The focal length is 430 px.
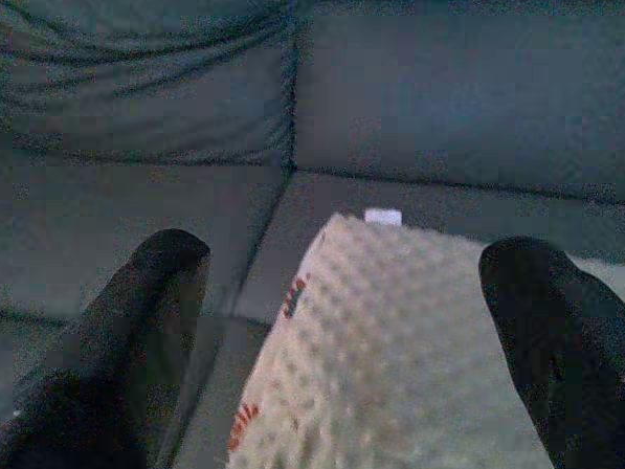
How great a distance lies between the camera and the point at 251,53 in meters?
0.613

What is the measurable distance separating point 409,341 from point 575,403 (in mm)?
249

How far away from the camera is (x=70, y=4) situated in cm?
56.9

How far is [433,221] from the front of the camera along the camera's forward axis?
0.527 m

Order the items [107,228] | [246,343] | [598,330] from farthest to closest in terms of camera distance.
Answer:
1. [107,228]
2. [246,343]
3. [598,330]

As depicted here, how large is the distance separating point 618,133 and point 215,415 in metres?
0.577

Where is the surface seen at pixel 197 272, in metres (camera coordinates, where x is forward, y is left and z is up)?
(0.094, 0.025, -0.008)

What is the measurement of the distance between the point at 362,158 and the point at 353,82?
107 millimetres

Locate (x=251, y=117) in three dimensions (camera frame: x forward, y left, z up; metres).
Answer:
(0.628, 0.090, 0.173)

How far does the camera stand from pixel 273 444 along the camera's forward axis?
0.257 meters

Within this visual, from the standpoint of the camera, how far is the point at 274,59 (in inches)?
24.37

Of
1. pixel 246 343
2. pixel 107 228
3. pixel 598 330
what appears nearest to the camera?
pixel 598 330

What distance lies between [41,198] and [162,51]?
0.260m

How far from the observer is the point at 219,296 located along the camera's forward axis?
1.462 feet

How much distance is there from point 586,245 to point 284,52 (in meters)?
0.476

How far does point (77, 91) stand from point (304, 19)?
13.57 inches

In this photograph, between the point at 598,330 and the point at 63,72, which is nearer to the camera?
the point at 598,330

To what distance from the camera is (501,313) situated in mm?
92

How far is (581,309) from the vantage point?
0.068 metres

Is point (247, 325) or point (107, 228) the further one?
point (107, 228)

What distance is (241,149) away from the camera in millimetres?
640

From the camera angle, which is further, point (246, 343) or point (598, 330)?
point (246, 343)

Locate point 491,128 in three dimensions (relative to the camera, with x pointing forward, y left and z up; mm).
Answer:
(557, -237, 141)
